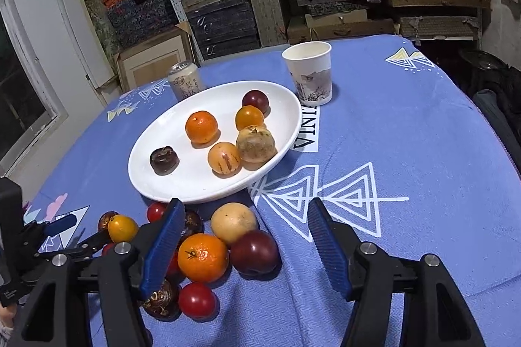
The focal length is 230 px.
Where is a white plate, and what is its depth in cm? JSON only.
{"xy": [154, 183], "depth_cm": 29.0}
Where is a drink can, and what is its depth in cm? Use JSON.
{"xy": [186, 81], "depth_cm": 41.7}
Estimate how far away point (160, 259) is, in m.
0.079
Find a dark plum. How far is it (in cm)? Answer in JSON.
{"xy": [255, 252], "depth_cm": 16.3}
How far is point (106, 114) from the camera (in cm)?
61.9
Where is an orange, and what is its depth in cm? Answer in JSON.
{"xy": [203, 257], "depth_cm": 16.9}
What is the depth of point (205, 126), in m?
0.316
